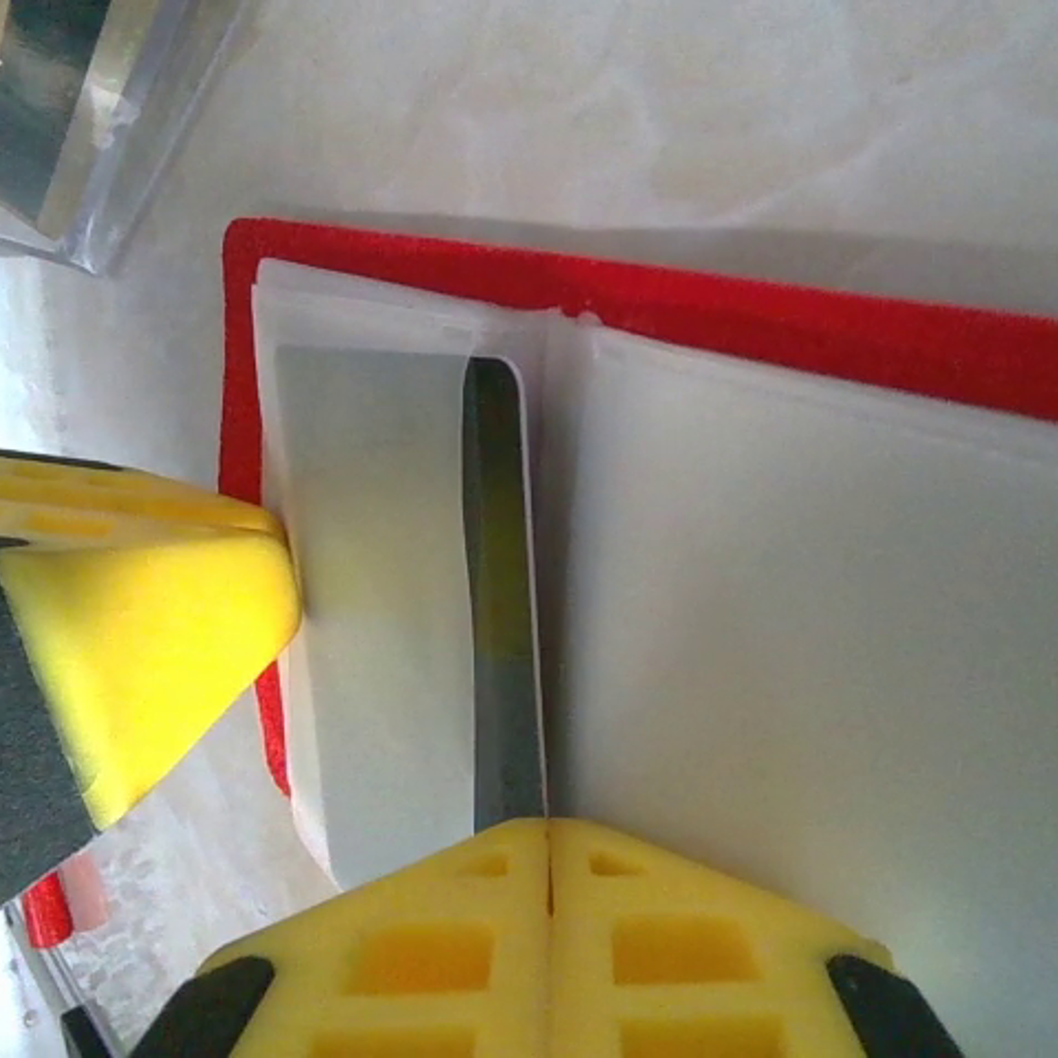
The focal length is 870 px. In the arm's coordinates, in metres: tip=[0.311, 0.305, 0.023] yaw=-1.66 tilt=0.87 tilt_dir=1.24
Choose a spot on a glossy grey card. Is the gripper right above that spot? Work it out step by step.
Glossy grey card: at (389, 598)
Where the gripper would land: (591, 841)
Error right in the picture ≈ -0.042 m
Error up in the picture ≈ 0.017 m
Picture right, in the arm's axes = (cos(yaw), sin(yaw)) = (cos(-1.66), sin(-1.66)) = (-0.089, -0.996)
Picture up, in the arm's axes = (-sin(yaw), cos(yaw)) = (0.996, -0.089)
Move = error right * picture right + error up * picture up = -0.042 * (-0.089, -0.996) + 0.017 * (0.996, -0.089) = (0.021, 0.040) m
New position = tip + move = (0.311, 0.305) + (0.021, 0.040) = (0.332, 0.345) m
Length of the move = sqrt(0.021^2 + 0.040^2) = 0.045 m
Lined up (within 0.02 m)? 0.045 >= 0.02, so no
